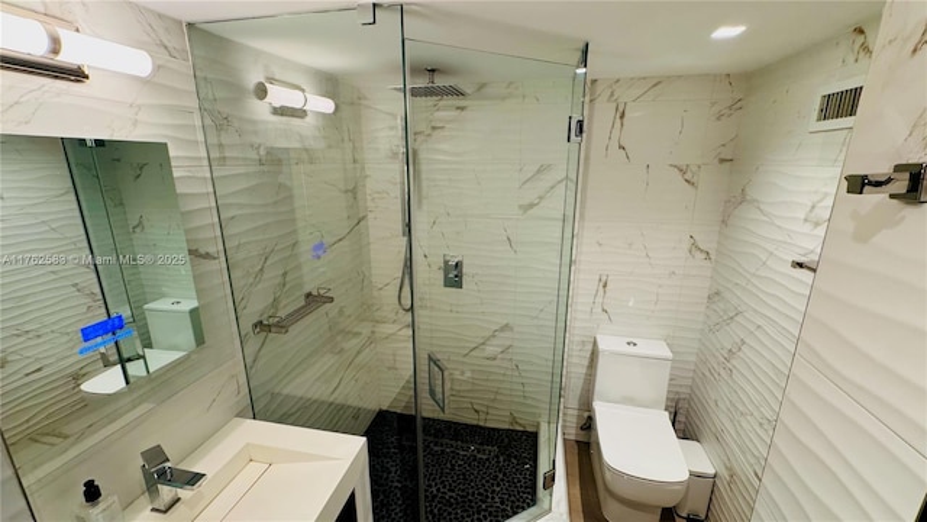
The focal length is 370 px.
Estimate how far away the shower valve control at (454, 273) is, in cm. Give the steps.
Edges: (453, 255), (453, 288)
Real size ~ 20.2 cm
Size in pixels = 288 - 255 = 33 px
Depth = focal length * real size / size in pixels = 370 * 20.2 / 33 = 226.5 cm
